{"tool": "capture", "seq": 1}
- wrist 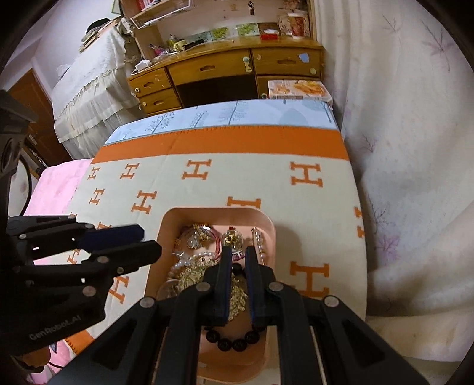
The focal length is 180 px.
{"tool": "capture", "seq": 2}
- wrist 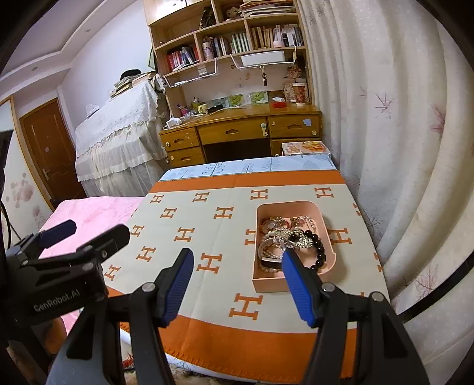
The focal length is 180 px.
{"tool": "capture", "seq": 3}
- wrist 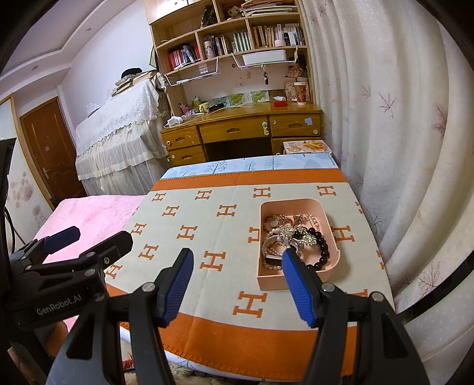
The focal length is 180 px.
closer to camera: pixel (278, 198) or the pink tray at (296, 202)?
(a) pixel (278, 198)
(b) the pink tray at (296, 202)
b
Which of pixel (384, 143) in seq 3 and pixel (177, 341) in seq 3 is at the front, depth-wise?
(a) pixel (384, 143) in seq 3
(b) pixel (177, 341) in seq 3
b
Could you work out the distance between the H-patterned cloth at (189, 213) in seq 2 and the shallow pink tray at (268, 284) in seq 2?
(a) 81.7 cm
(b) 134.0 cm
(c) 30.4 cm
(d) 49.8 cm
c
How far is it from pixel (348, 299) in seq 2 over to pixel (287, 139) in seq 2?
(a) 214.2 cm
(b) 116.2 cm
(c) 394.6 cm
b
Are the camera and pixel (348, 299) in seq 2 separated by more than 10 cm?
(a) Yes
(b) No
b
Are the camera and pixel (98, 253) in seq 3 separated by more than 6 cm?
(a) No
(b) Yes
b
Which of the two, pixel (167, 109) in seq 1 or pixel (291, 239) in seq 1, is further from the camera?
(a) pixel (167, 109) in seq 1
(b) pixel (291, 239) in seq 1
a
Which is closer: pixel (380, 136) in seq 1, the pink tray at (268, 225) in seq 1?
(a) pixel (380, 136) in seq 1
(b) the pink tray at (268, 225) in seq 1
b
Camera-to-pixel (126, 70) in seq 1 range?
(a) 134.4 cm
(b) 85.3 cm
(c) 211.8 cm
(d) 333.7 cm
b
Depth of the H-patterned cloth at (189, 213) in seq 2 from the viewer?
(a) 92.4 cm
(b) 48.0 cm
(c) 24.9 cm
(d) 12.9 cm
b
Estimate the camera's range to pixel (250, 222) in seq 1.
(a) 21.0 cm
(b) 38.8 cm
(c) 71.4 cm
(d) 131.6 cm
a
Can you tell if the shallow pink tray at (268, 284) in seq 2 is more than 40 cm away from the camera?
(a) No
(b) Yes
a
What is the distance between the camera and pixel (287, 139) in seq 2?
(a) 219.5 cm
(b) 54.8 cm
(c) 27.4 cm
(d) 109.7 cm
d
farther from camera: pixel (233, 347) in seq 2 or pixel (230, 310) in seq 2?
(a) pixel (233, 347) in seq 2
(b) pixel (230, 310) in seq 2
b
